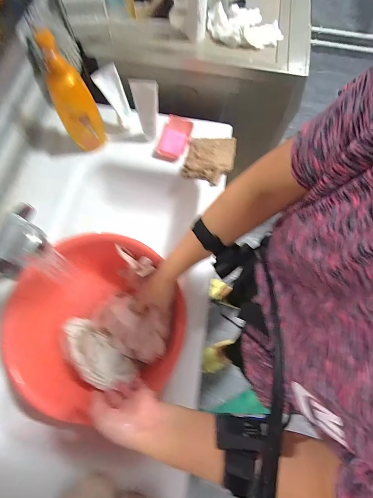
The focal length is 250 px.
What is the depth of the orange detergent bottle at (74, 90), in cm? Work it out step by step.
Opposite edges: (38, 29), (99, 149)
Physical size: about 29.0 cm
Apparent size = sqrt((99 - 38)^2 + (149 - 29)^2) = 135 px
Distance from the camera = focal length * physical size / apparent size = 250 * 29.0 / 135 = 53.7 cm
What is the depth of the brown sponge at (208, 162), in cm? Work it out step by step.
Opposite edges: (183, 164), (233, 164)
Physical size: about 13.4 cm
Apparent size = 233 - 183 = 50 px
Distance from the camera = focal length * physical size / apparent size = 250 * 13.4 / 50 = 67.0 cm
